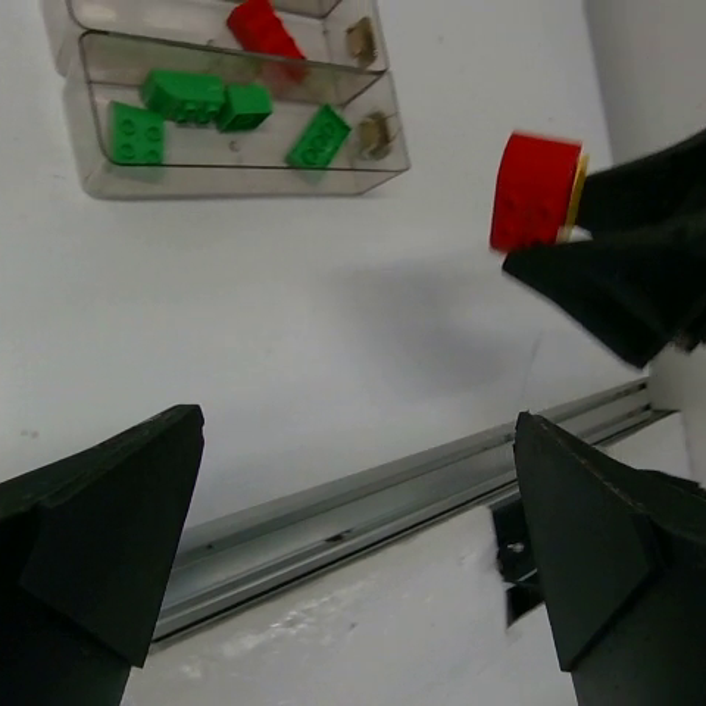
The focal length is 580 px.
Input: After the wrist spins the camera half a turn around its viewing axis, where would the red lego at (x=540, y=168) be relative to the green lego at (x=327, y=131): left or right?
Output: left
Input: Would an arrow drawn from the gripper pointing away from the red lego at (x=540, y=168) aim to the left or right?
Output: left
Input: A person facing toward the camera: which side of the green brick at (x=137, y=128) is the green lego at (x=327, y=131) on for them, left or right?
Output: left
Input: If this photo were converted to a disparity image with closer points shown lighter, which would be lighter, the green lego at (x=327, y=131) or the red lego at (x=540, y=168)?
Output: the red lego
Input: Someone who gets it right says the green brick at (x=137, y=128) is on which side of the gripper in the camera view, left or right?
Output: left
